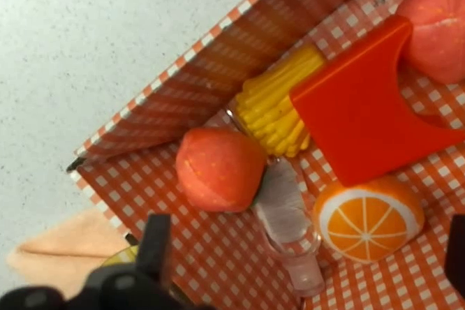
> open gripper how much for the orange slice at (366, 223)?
5.9 cm.
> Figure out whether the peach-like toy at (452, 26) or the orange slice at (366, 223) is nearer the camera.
The peach-like toy.
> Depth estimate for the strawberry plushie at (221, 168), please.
27.0 cm.
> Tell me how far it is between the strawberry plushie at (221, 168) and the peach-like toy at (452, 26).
12.8 cm.
